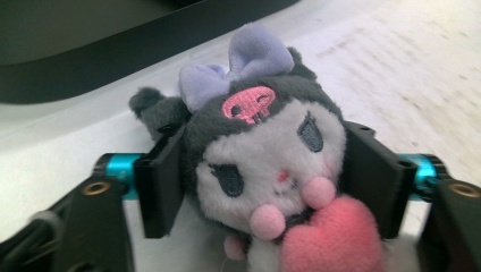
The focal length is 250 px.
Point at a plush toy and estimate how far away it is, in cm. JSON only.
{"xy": [259, 116], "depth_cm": 8.0}
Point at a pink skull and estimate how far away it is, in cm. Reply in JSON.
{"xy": [246, 104], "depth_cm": 8.4}
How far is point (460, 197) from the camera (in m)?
0.063
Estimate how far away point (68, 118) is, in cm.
13.8
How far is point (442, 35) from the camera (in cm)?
18.0
